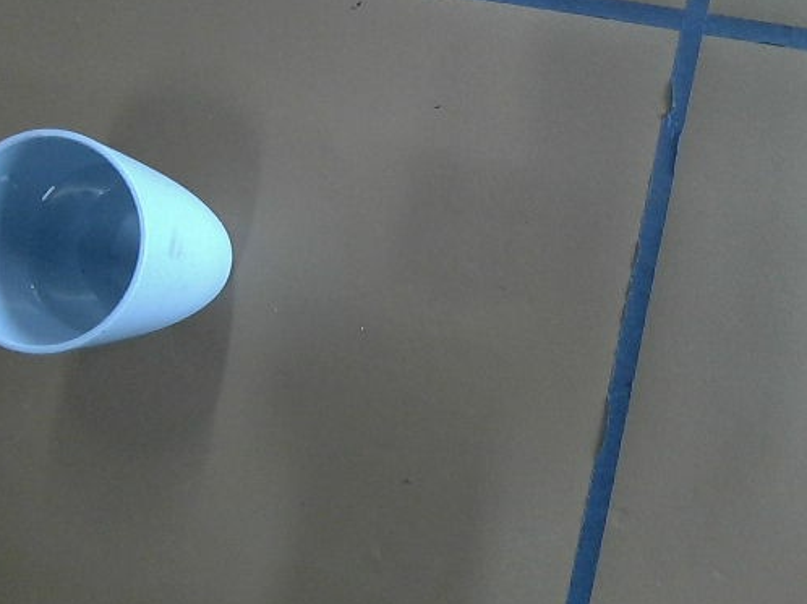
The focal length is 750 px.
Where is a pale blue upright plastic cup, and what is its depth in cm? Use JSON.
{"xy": [190, 251], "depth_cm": 30.1}
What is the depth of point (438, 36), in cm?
35.8
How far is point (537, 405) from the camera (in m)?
0.342
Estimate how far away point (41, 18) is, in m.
0.382
